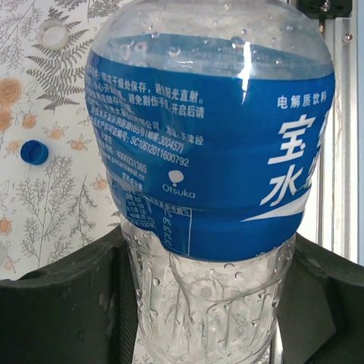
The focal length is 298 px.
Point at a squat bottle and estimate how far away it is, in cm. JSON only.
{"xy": [215, 151], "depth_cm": 6.1}
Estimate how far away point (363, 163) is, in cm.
35.6
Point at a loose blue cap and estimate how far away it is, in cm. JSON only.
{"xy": [33, 151], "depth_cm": 37.7}
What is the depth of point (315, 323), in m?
0.07
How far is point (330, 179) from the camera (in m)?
0.35
